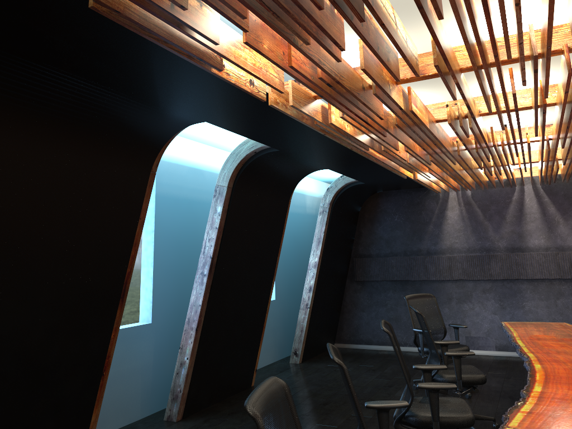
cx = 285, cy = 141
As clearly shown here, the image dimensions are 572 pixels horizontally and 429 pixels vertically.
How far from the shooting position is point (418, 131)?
4.81 metres

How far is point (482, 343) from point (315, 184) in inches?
185

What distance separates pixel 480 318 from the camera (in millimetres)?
8844

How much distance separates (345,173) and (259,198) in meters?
1.65

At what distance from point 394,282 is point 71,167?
735 centimetres

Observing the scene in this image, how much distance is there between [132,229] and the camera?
4590mm

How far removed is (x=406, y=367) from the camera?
4.34 metres

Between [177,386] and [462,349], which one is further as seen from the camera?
[462,349]

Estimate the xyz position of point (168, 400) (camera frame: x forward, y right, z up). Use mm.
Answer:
(5707, -1363, -3026)

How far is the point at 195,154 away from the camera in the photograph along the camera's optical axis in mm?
7406

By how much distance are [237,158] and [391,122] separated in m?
2.05

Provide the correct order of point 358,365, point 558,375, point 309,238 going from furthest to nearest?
point 309,238 > point 358,365 > point 558,375

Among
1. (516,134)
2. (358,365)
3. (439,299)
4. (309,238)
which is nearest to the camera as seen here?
(516,134)

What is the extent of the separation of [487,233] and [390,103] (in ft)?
20.5

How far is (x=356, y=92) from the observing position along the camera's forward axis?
3.55 meters

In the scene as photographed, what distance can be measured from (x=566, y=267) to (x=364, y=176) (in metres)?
3.89

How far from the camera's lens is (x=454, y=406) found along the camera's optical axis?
3945 mm

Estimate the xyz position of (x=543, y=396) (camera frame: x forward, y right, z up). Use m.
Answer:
(3.32, 1.75, -1.73)

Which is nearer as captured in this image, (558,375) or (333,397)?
(558,375)

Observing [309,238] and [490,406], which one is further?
[309,238]

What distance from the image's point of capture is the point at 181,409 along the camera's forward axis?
567cm

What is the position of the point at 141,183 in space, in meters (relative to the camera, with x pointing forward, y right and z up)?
(4.62, -1.36, -0.40)

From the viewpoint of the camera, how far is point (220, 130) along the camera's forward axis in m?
6.91
